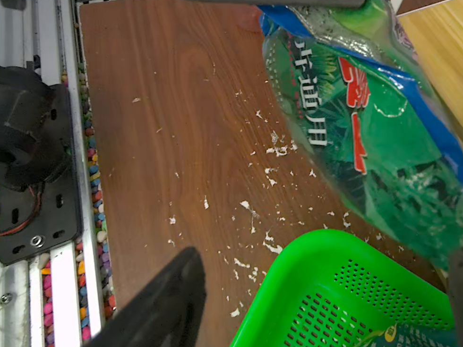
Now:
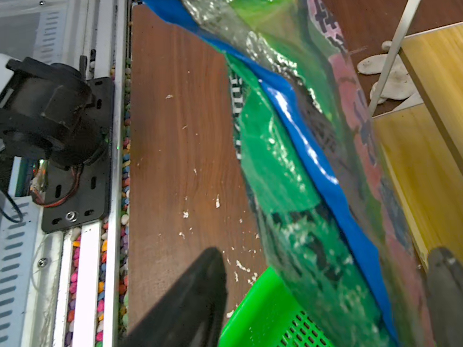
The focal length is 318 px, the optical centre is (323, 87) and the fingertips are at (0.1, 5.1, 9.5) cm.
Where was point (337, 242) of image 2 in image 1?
[453, 179]
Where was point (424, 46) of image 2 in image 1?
[410, 25]
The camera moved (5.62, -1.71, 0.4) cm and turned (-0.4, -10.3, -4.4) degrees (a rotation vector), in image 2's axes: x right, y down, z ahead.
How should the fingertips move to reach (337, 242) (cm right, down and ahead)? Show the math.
In image 1: (453, 179)
Lens distortion: small
Without the rotation = (453, 179) rotated by (0.4, 10.3, 4.4) degrees = (517, 198)
Shift in x = 517 − 337 = 180 px
Pixels from centre = 517 − 323 = 194 px
Depth = (focal length × move right − pixels from centre × move ahead) ÷ shift = (318 × 5.62 − 194 × 0.4) ÷ 180 = (1787.16 − 77.6) ÷ 180 = 1709.56 ÷ 180 = 9.5 cm
Right of the camera ≈ 0.4 cm
Down from the camera ≈ 4.3 cm
From the fingertips = (right, down, depth) − fingertips = (0.4, 4.3, 9.5) − (0.1, 5.1, 9.5) = (0.3, -0.8, 0.0) cm
If I closed now, would that point be between the fingertips? yes
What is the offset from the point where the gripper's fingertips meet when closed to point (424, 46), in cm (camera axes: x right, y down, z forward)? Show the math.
In image 1: (410, 25)
Lens distortion: small
Without the rotation = (410, 25) rotated by (0.4, 10.3, 4.4) degrees = (481, 28)
Shift in x = 481 − 424 = 57 px
Pixels from centre = 481 − 323 = 158 px
Depth = (focal length × move right − pixels from centre × move ahead) ÷ shift = (318 × 5.62 − 158 × 0.4) ÷ 57 = (1787.16 − 63.2) ÷ 57 = 1723.96 ÷ 57 = 30.2 cm
Right of the camera ≈ 9.6 cm
Down from the camera ≈ -3.7 cm
From the fingertips = (right, down, depth) − fingertips = (9.6, -3.7, 30.2) − (0.1, 5.1, 9.5) = (9.5, -8.8, 20.7) cm
If I closed now, would that point be between the fingertips? no
